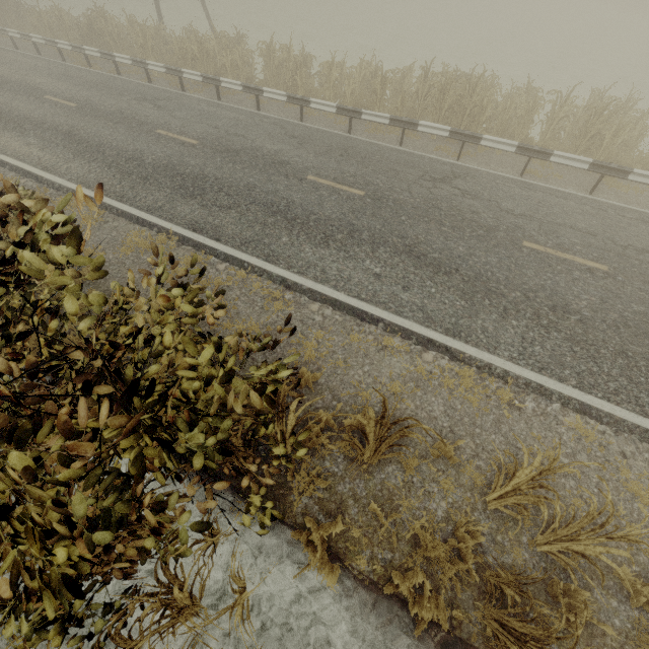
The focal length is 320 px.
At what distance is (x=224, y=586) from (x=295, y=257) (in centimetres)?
571

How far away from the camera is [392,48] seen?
24.1m

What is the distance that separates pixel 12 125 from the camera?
10852 mm

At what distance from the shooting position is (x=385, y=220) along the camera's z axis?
26.2 ft

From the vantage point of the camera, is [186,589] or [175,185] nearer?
[186,589]

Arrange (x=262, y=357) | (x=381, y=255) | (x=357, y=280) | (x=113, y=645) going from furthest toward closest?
(x=381, y=255) → (x=357, y=280) → (x=262, y=357) → (x=113, y=645)

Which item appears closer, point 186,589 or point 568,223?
point 186,589

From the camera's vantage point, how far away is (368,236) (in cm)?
759

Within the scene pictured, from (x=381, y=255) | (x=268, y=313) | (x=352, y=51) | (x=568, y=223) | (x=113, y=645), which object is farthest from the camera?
(x=352, y=51)

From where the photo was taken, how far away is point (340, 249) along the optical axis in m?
7.29

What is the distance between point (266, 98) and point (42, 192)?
9646 mm

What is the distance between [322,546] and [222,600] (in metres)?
1.38

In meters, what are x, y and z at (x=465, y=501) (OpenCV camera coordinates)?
(1.90, 2.38, 4.36)

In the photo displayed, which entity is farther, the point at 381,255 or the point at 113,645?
the point at 381,255

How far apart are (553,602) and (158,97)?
17994mm

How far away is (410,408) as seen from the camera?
17.0 feet

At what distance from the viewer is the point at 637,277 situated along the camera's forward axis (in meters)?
6.96

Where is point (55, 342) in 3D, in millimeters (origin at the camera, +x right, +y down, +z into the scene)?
(-2648, 175, 3191)

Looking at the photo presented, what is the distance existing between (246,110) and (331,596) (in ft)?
49.0

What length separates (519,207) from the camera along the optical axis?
28.4 ft

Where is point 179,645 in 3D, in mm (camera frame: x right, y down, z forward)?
(-1648, 3661, 3701)

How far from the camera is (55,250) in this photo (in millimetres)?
2135
